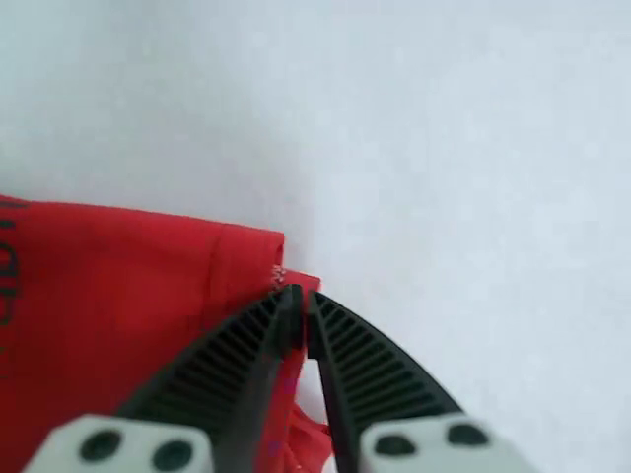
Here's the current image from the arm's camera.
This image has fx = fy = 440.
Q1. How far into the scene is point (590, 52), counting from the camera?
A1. about 13.6 centimetres

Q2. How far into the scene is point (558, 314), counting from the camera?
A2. about 14.7 centimetres

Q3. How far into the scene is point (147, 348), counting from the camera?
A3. about 12.7 centimetres

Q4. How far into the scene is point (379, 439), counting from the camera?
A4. about 7.5 centimetres

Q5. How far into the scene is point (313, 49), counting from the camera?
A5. about 13.7 centimetres

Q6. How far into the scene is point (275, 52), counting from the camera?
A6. about 13.8 centimetres

